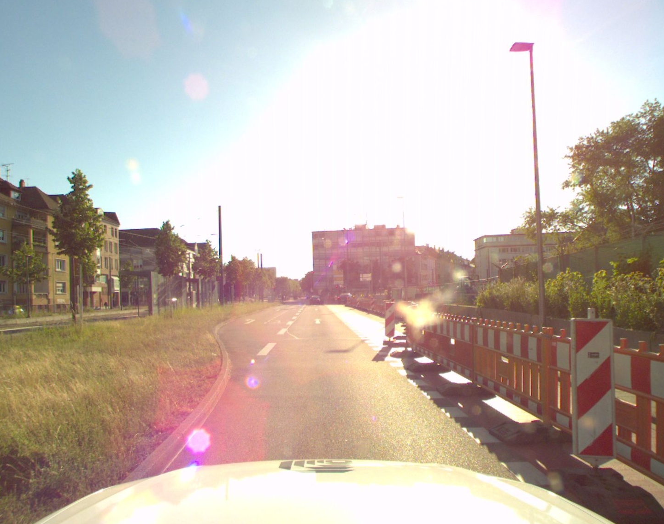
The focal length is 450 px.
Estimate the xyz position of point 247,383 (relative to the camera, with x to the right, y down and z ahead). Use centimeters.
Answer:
(-147, 209, 753)

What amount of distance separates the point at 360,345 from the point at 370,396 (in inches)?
278

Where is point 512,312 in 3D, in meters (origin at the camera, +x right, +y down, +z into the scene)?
(6.77, 1.93, 17.17)

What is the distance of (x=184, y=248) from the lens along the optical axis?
84.6ft

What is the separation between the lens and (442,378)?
7997mm

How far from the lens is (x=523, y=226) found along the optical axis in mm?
54093

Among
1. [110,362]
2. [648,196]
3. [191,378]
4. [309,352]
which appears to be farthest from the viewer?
[648,196]

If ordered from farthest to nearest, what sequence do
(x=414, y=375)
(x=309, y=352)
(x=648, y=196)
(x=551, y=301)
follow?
(x=648, y=196) → (x=551, y=301) → (x=309, y=352) → (x=414, y=375)

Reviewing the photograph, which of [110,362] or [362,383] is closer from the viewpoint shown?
[362,383]

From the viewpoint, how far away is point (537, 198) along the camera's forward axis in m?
13.5

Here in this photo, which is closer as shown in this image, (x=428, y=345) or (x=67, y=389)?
(x=67, y=389)

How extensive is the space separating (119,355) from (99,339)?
13.9 feet

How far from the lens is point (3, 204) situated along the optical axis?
57.2m

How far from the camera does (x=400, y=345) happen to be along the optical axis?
43.9ft

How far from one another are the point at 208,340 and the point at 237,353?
8.92 ft

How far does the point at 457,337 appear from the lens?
758 centimetres

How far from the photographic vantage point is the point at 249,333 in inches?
701

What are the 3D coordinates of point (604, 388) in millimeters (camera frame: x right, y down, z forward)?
(2074, 961, 3472)

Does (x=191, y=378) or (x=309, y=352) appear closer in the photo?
(x=191, y=378)

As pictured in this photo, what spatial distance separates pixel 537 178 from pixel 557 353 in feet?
17.8

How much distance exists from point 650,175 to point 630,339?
162ft

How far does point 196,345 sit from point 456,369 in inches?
294

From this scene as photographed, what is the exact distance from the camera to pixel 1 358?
9.61 meters
